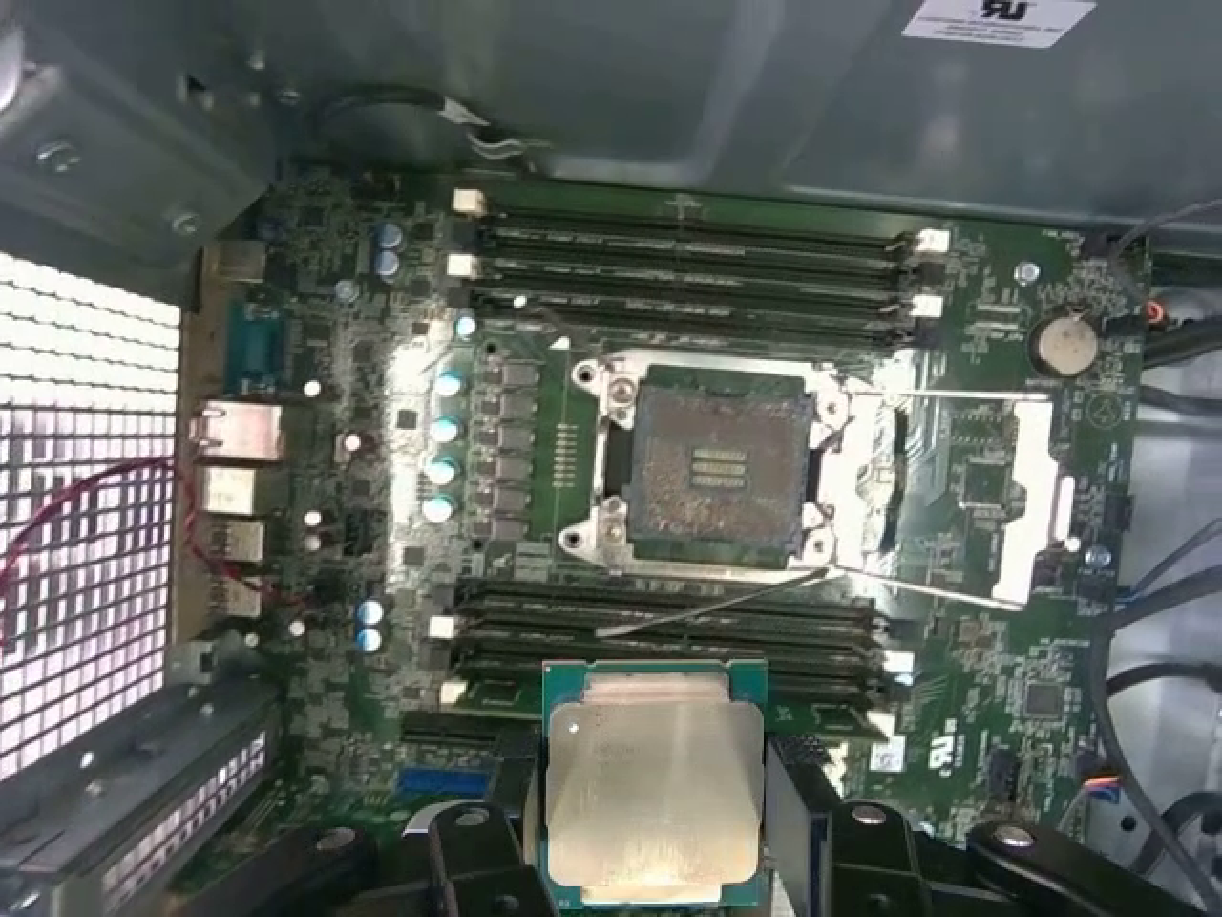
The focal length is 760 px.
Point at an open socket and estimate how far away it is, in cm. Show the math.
Location: (716, 465)
Endpoints: (810, 569), (828, 365)
Apparent size = sqrt((828 - 810)**2 + (569 - 365)**2) = 205 px
Real size ~ 7.0 cm
Depth = focal length * real size / apparent size = 760 * 7.0 / 205 = 26.0 cm
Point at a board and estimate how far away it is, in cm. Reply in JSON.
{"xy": [346, 344], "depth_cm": 25.6}
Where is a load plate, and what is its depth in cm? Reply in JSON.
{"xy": [1032, 478], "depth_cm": 21.1}
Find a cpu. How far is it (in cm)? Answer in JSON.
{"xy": [653, 780], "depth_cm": 14.4}
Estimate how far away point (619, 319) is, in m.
0.255
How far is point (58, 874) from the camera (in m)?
0.153
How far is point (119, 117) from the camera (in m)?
0.147
